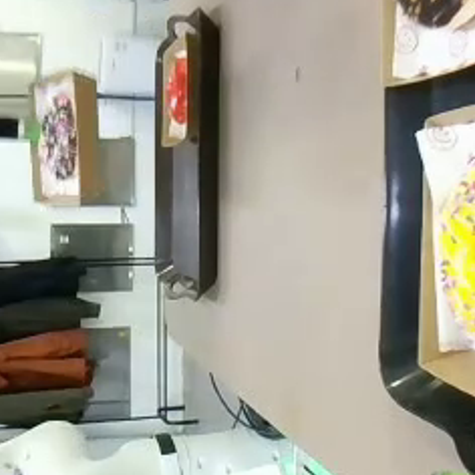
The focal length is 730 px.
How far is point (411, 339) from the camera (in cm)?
46.4
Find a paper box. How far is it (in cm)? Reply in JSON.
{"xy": [63, 155], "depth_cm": 75.8}
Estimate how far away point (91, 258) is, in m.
4.633
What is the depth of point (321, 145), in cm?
62.7
